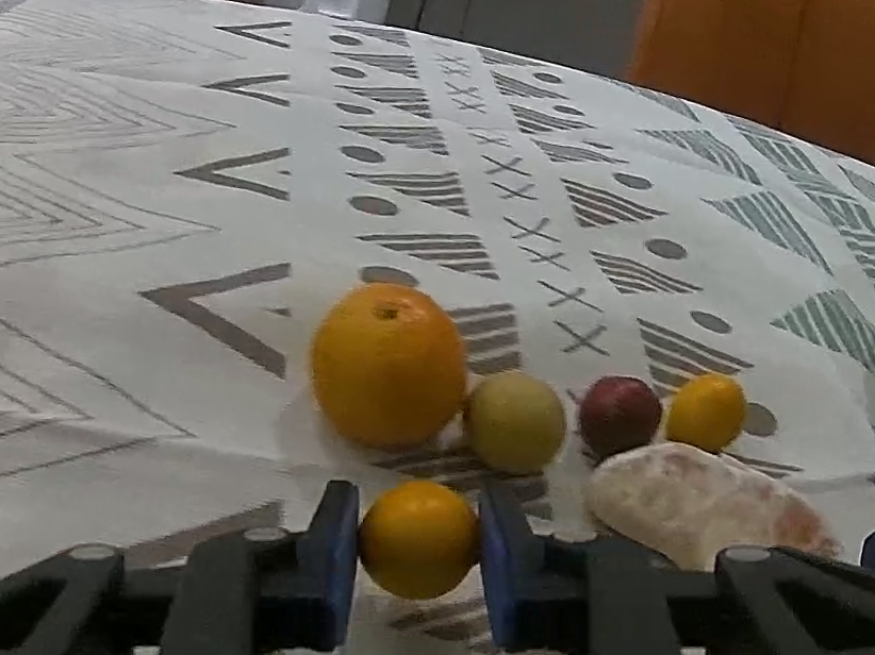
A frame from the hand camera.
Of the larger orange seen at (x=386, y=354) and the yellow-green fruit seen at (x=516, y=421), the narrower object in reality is the yellow-green fruit.
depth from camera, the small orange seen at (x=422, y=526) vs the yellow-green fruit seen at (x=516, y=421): closer
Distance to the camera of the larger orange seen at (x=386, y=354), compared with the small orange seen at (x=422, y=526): farther.
